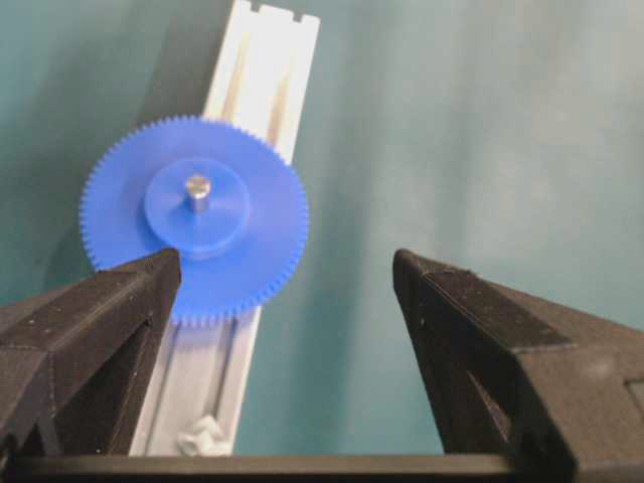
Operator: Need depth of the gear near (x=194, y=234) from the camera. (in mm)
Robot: 342 millimetres.
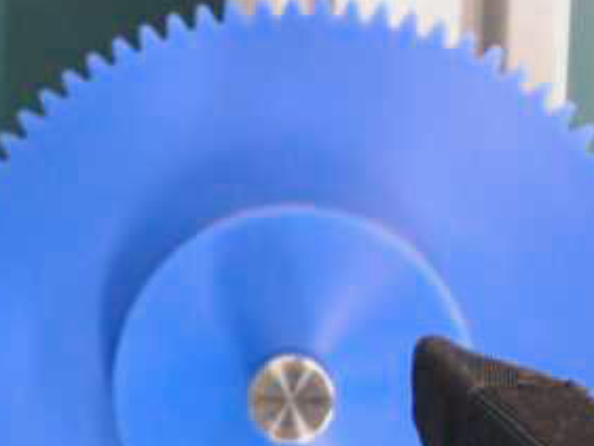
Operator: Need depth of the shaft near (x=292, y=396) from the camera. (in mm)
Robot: 191 millimetres.
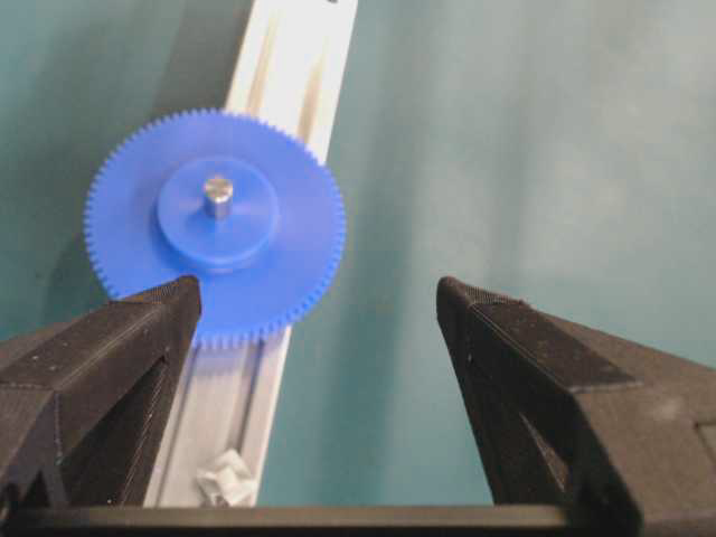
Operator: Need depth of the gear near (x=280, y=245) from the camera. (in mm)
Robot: 348 millimetres.
